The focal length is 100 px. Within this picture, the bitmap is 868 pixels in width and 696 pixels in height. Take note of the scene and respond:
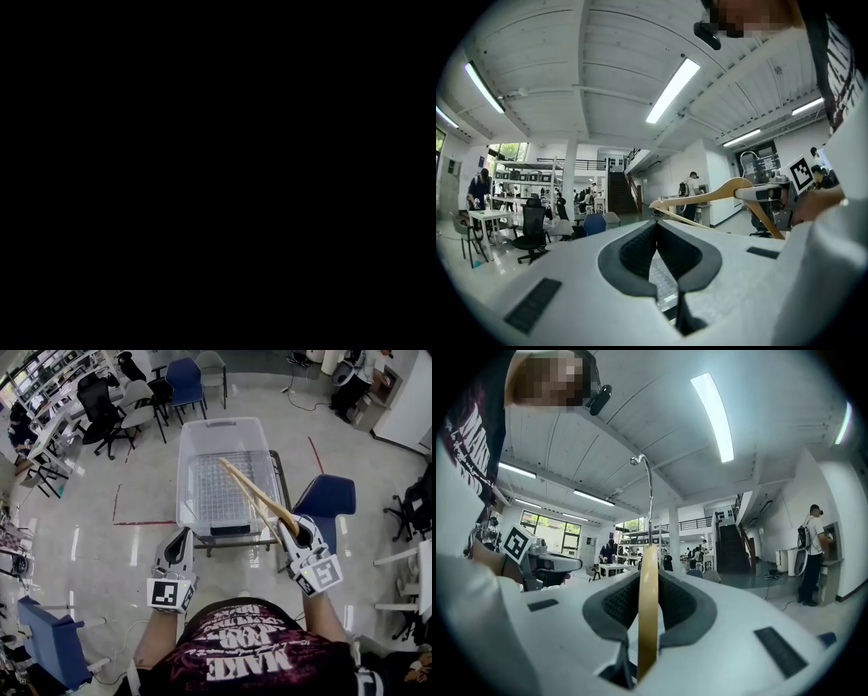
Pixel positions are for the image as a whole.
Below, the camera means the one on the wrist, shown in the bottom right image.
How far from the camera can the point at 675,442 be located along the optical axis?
4.470 feet

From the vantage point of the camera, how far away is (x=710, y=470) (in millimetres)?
1867

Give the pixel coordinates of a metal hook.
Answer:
(651, 489)

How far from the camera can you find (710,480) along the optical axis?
2.182 metres

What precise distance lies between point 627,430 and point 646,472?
0.959 m

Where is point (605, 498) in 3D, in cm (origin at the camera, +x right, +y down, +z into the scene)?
(-149.2, -73.2, 299.6)

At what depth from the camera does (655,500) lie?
10.737 feet

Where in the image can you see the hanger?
(648,620)

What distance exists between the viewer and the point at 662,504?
11.081 ft

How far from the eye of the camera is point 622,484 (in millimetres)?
2465

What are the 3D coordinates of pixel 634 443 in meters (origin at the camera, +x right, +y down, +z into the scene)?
(-0.295, -1.253, 1.389)

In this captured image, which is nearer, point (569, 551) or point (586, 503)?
point (586, 503)

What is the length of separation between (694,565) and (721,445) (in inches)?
187.51

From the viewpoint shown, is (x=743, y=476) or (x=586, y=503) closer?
(x=743, y=476)

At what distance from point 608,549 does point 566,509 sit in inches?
95.26

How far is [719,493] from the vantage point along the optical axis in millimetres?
2342

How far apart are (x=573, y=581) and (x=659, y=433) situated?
4446mm

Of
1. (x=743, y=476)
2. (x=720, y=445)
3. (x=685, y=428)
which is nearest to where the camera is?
(x=720, y=445)

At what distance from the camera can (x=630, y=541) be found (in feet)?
11.322
